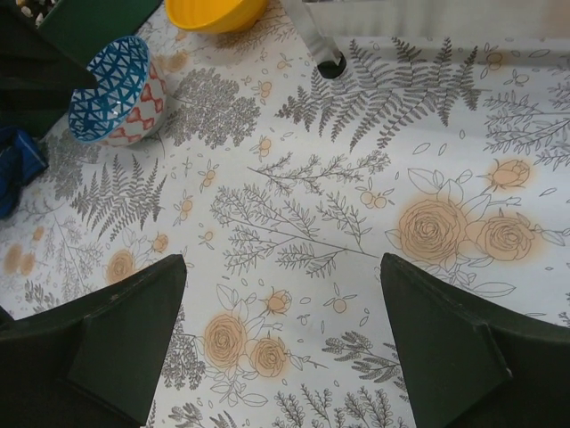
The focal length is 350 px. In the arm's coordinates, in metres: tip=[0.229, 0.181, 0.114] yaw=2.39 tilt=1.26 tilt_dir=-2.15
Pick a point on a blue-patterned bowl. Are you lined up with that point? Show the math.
Blue-patterned bowl: at (119, 94)
Where the gripper would land if lowered vertically: (354, 291)
Offset right in the picture ≈ -0.246 m
Offset up in the picture ≈ 0.231 m
Picture right, in the arm's axes = (cos(yaw), sin(yaw)) = (cos(2.39), sin(2.39)) = (-0.731, 0.683)
Picture up, in the arm's axes = (-sin(yaw), cos(yaw)) = (-0.683, -0.731)
Move = offset right * picture right + offset up * picture up = -0.246 * (-0.731, 0.683) + 0.231 * (-0.683, -0.731) = (0.022, -0.337) m
Goal = tip + move = (0.229, 0.181) + (0.022, -0.337) = (0.251, -0.156) m
Distance to move = sqrt(0.022^2 + (-0.337)^2) = 0.338 m
Lined up (within 0.02 m)? 0.338 >= 0.02, so no
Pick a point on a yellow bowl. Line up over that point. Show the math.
Yellow bowl: at (230, 12)
Where the gripper would land if lowered vertically: (354, 291)
Offset right in the picture ≈ -0.078 m
Offset up in the picture ≈ 0.235 m
Picture right, in the arm's axes = (cos(yaw), sin(yaw)) = (cos(2.39), sin(2.39)) = (-0.731, 0.683)
Picture up, in the arm's axes = (-sin(yaw), cos(yaw)) = (-0.683, -0.731)
Move = offset right * picture right + offset up * picture up = -0.078 * (-0.731, 0.683) + 0.235 * (-0.683, -0.731) = (-0.103, -0.225) m
Goal = tip + move = (0.229, 0.181) + (-0.103, -0.225) = (0.126, -0.044) m
Distance to move = sqrt((-0.103)^2 + (-0.225)^2) = 0.247 m
Already lined up (within 0.02 m)? 0.247 >= 0.02, so no
